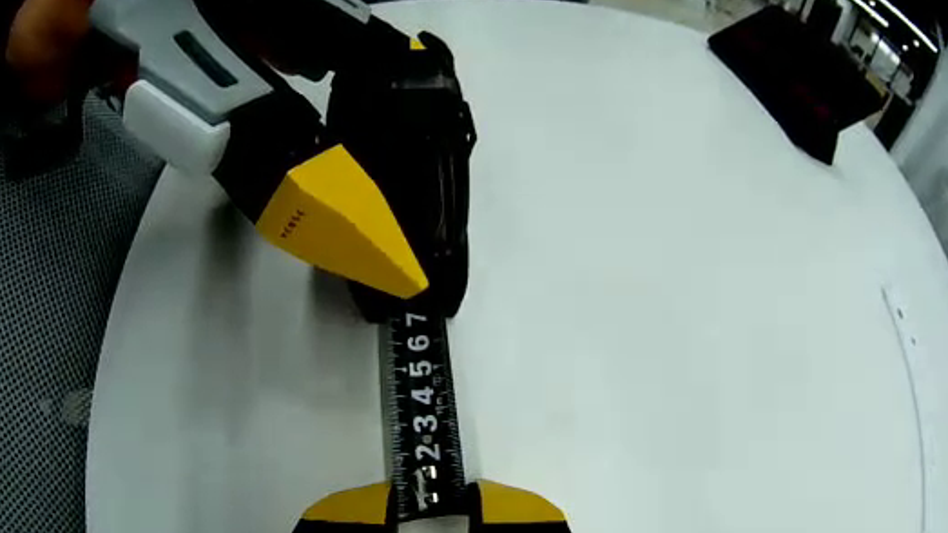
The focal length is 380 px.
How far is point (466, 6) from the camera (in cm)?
35.7
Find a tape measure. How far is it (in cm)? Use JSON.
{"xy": [426, 474], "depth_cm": 10.7}
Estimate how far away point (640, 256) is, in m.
0.17
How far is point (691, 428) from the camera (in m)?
0.13
